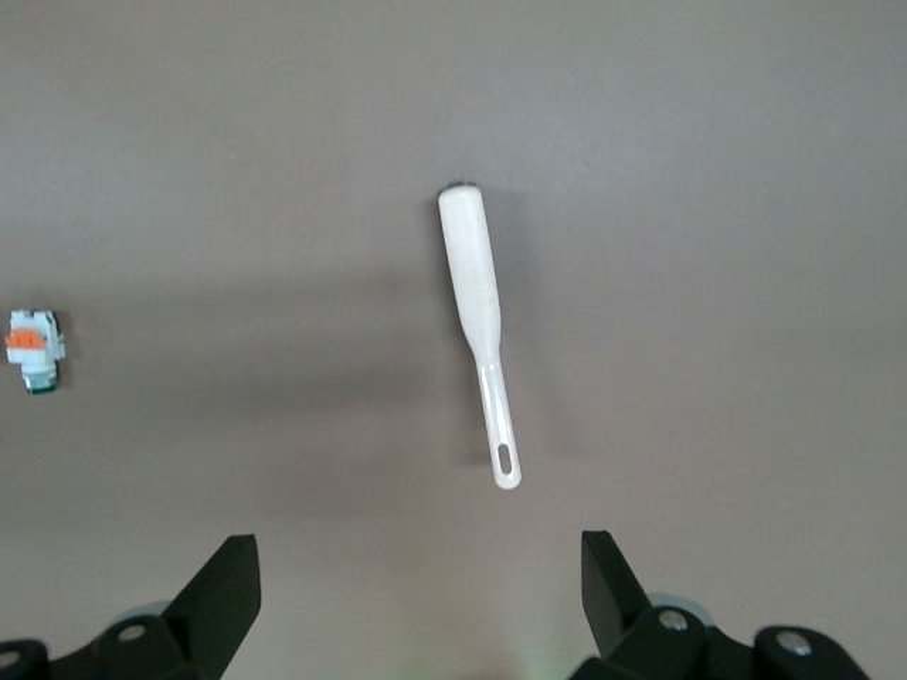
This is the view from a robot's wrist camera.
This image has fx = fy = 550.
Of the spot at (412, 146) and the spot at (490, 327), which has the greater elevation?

The spot at (490, 327)

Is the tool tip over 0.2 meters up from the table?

Yes

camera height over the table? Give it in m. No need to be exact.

About 0.54 meters

